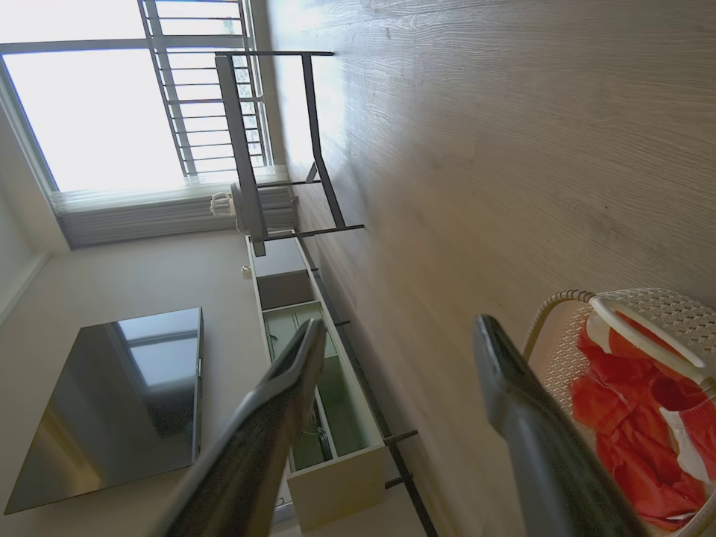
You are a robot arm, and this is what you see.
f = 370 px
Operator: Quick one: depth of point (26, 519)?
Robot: Roughly 1.53 meters
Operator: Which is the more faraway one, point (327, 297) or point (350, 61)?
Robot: Point (327, 297)
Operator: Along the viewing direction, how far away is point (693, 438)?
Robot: Roughly 0.31 meters
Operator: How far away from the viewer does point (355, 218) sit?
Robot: Roughly 1.68 meters
